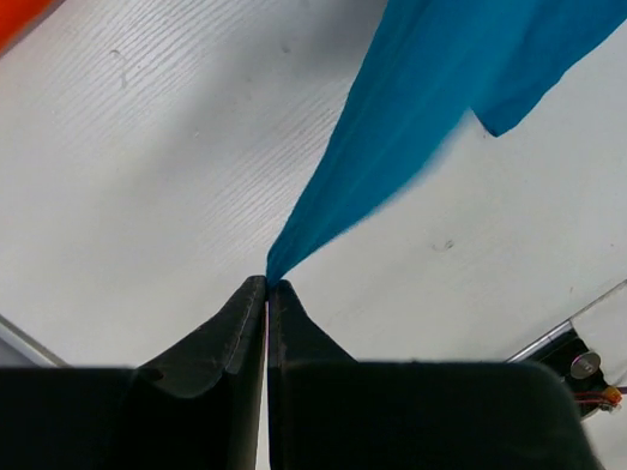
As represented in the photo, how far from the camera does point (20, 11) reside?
0.237m

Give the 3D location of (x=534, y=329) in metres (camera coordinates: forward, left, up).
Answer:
(0.421, -0.193, -0.083)

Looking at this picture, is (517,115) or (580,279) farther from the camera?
(580,279)

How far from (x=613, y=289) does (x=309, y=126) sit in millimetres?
308

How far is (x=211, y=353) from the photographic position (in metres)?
0.084

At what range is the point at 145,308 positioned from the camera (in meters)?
0.346

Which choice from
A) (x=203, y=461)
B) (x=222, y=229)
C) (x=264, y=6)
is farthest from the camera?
(x=222, y=229)

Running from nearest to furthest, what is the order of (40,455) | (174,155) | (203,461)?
(40,455) → (203,461) → (174,155)

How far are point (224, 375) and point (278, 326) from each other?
29mm

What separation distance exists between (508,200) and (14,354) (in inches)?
15.60

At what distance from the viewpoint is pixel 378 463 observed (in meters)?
0.030

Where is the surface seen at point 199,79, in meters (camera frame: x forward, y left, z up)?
(0.288, 0.071, 0.097)

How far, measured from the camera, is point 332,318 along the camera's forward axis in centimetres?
37.9

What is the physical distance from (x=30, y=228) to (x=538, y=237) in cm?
37.9

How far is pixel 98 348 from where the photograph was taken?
353mm

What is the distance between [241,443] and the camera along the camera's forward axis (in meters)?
0.064

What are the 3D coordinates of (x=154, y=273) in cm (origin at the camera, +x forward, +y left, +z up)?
(33.5, 11.6, -2.8)

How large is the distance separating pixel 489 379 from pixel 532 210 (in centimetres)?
37.2

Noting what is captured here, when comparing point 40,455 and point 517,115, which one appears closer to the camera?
point 40,455

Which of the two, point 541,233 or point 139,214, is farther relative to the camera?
point 541,233

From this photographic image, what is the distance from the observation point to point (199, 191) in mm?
317

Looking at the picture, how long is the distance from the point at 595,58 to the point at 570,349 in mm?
253

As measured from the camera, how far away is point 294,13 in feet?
0.927
